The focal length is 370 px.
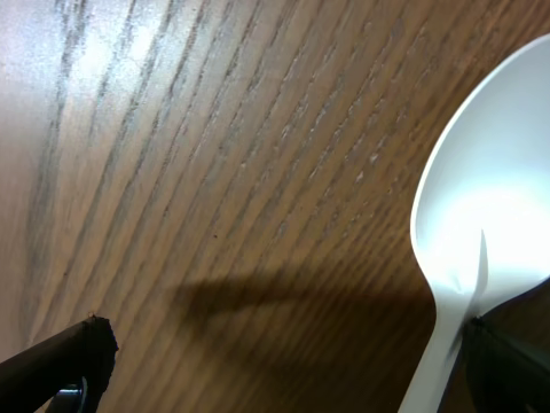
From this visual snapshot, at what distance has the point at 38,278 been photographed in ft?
0.399

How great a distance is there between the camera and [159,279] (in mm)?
115

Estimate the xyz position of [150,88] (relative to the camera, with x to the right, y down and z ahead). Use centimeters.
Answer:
(-3.2, -3.0, 9.7)

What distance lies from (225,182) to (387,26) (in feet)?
0.180

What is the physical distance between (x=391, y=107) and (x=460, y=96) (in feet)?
0.052

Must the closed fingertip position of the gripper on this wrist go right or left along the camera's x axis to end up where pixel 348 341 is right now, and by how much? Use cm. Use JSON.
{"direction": "right", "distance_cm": 2.1}

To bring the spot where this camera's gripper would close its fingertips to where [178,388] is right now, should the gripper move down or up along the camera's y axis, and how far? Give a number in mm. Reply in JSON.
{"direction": "down", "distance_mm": 28}

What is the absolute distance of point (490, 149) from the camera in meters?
0.087

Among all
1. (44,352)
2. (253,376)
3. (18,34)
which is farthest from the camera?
(253,376)

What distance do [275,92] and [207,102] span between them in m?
0.018

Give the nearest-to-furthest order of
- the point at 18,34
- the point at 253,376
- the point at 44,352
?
the point at 44,352 → the point at 18,34 → the point at 253,376

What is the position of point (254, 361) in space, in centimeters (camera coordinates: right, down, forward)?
(-0.6, 5.0, 11.9)

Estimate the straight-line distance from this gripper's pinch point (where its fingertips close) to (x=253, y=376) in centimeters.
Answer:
3.5

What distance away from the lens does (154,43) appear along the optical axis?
0.093 meters

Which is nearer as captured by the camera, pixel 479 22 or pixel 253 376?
pixel 479 22

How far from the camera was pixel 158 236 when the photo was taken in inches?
4.33

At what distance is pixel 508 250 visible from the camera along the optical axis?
0.094 metres

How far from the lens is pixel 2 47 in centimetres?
9.9

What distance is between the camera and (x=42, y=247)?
118 millimetres

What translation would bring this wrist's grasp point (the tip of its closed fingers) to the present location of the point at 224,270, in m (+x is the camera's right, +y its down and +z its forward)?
(-0.016, -0.015, 0.015)

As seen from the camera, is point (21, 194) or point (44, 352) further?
point (21, 194)

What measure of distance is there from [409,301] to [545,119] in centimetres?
5.7

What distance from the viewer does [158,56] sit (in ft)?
0.309

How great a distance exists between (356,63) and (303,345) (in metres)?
0.082

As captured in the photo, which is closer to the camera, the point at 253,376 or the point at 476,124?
the point at 476,124

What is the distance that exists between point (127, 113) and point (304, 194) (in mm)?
52

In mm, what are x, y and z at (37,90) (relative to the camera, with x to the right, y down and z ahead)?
(-64, -31, 101)
